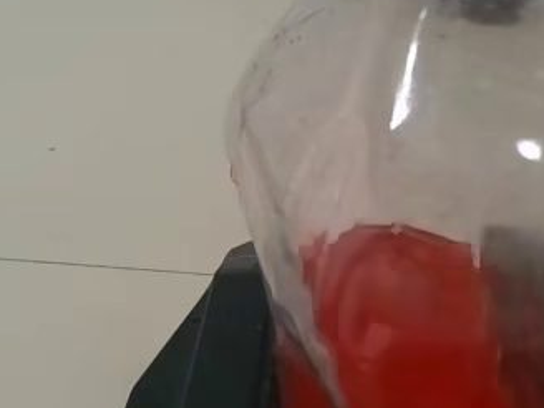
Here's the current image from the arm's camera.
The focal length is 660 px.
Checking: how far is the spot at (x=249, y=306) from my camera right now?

2.8 in

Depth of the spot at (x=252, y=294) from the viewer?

2.9 in

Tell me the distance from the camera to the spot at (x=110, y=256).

8.4 in

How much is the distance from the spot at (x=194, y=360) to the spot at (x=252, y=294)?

0.4 in

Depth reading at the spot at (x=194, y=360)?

2.6 in

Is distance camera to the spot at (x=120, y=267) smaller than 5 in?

No

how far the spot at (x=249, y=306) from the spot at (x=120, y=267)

5.7 in

